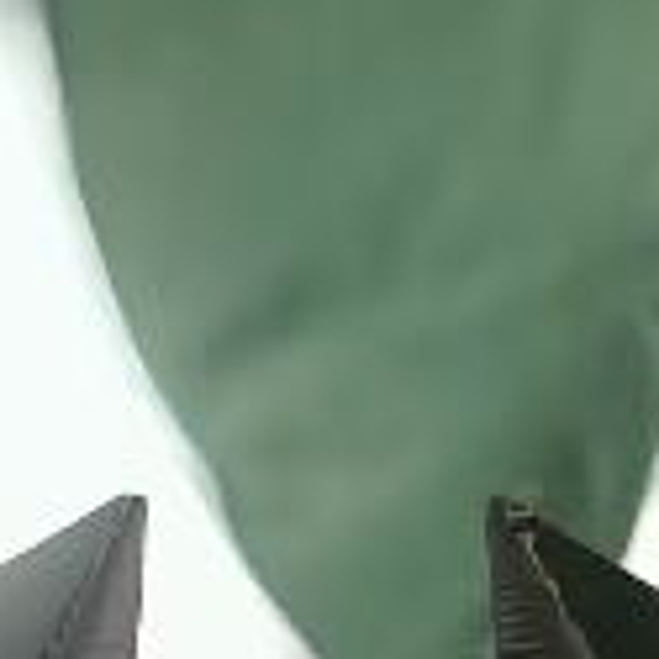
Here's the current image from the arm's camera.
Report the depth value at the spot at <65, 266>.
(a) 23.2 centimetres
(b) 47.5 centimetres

a

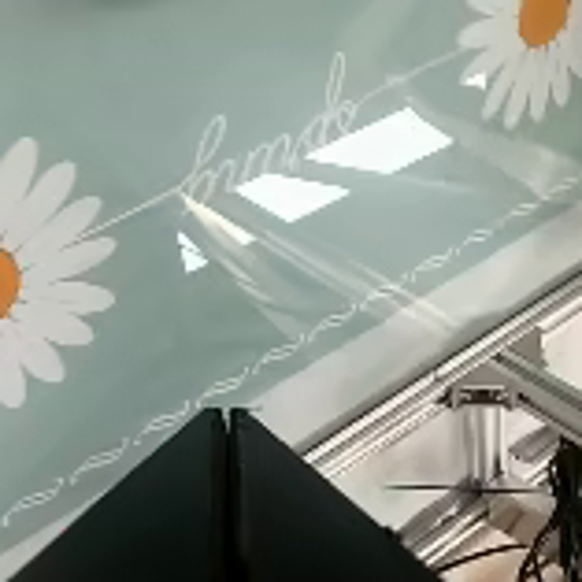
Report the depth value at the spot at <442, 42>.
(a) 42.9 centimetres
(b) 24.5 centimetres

a

